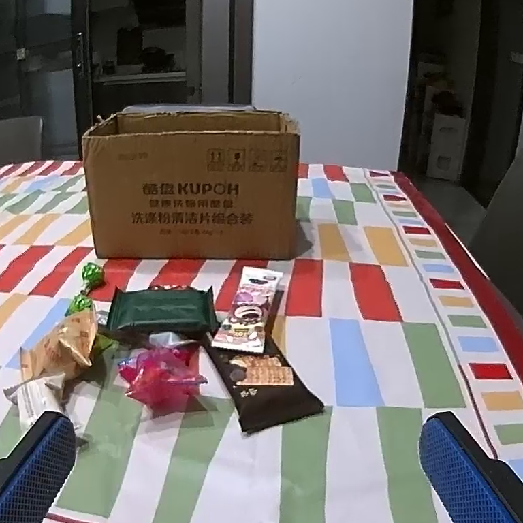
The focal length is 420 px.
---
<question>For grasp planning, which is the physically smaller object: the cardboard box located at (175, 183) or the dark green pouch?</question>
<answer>the dark green pouch</answer>
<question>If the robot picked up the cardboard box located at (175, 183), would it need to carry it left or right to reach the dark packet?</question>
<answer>right</answer>
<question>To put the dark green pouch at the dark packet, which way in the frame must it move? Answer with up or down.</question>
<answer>down</answer>
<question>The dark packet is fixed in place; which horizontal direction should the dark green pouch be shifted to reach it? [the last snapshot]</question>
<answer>right</answer>
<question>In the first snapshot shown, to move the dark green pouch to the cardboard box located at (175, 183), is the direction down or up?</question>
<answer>up</answer>
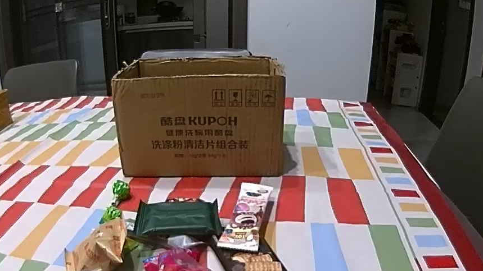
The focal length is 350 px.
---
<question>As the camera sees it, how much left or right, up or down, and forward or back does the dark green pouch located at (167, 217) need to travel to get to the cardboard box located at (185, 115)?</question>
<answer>right 0.002 m / up 0.127 m / forward 0.087 m</answer>
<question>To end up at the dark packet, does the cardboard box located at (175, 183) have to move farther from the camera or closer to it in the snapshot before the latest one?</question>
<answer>closer</answer>
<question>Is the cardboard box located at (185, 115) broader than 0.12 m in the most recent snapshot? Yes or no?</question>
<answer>yes</answer>
